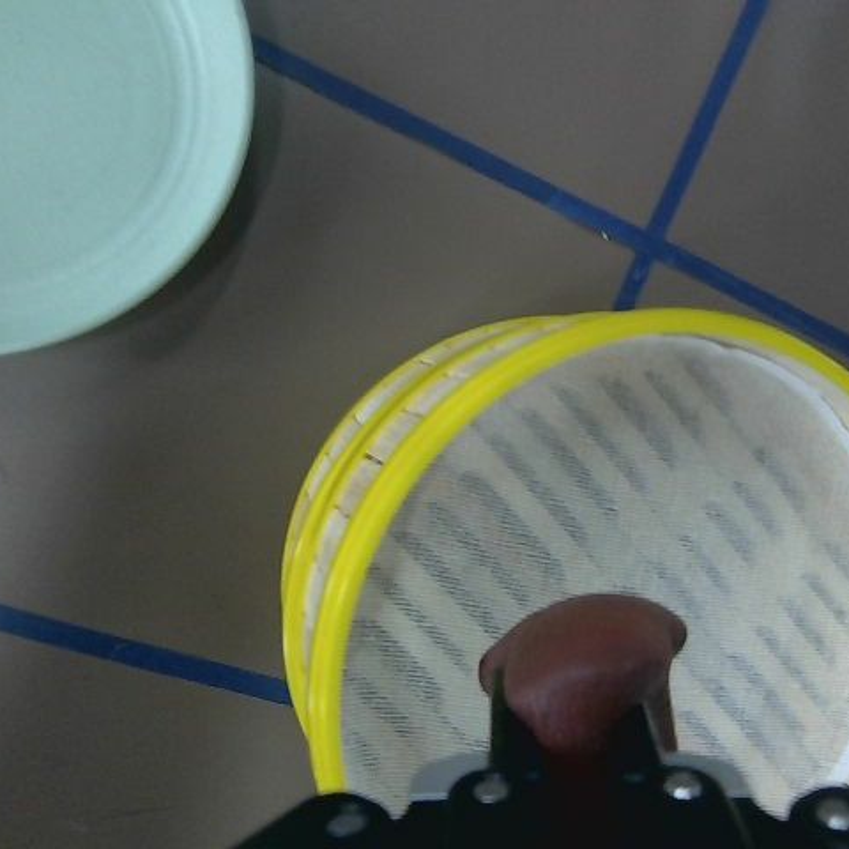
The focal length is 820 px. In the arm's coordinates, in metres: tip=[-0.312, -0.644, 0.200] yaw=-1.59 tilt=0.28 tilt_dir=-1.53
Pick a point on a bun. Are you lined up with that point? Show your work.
Bun: at (582, 669)
Going straight down, the gripper lands at: (447, 579)
Offset right in the picture ≈ -0.003 m
Offset up in the picture ≈ 0.018 m, after correcting for the viewing angle (in raw pixels, the point is below the landing spot)
Picture right, in the arm's axes = (cos(yaw), sin(yaw)) = (cos(-1.59), sin(-1.59)) = (-0.019, -1.000)
Picture up, in the arm's axes = (-sin(yaw), cos(yaw)) = (1.000, -0.019)
Move = offset right × picture right + offset up × picture up = -0.003 × (-0.019, -1.000) + 0.018 × (1.000, -0.019) = (0.018, 0.003) m
New position = tip + move = (-0.312, -0.644) + (0.018, 0.003) = (-0.294, -0.641) m
Distance to move = √(0.018² + 0.003²) = 0.018 m
Lined up (within 0.02 m)? 0.018 < 0.02, so yes
